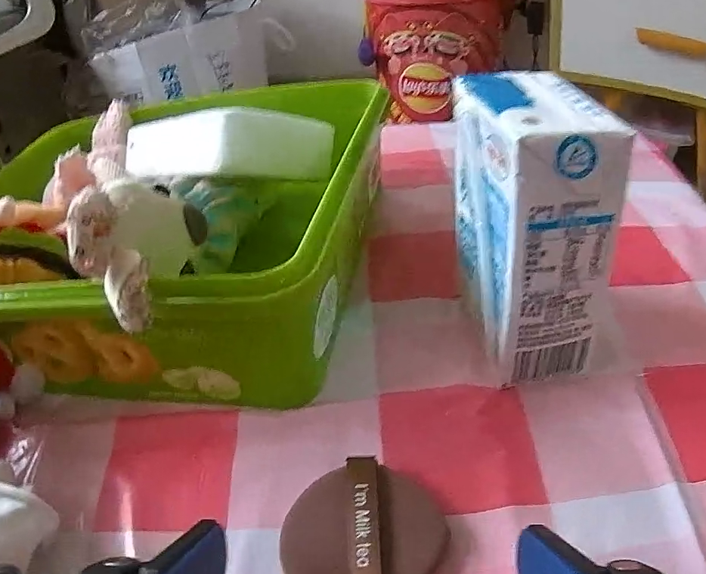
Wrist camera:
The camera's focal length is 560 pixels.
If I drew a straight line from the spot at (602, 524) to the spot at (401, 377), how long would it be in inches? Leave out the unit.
3.8
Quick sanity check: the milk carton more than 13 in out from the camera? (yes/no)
no
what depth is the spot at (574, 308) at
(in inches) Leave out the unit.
7.5
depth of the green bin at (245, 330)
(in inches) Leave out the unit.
7.4
